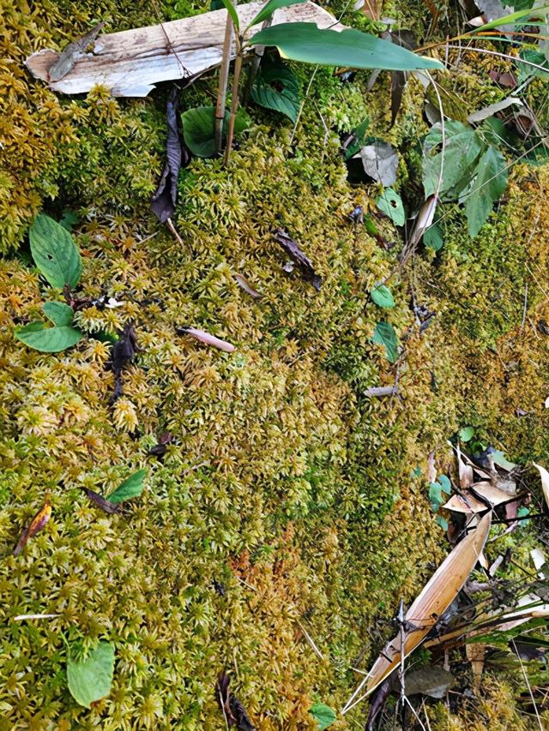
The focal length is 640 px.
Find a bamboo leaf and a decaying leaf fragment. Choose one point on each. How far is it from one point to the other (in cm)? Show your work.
Bamboo leaf: pixel (340, 47), depth ≈ 46.3 cm
Decaying leaf fragment: pixel (426, 607), depth ≈ 63.1 cm
Gap across the image ≈ 48.2 cm
Depth gap = 63.1 - 46.3 = 16.8 cm
Total distance = sqrt(gap across the image^2 + depth gap^2) = sqrt(48.2^2 + 16.8^2) = 51.0 cm
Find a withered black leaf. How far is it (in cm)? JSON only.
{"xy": [171, 164], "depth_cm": 53.8}
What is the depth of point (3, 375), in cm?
45.2
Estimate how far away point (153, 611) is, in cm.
44.6
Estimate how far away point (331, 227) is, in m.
0.628
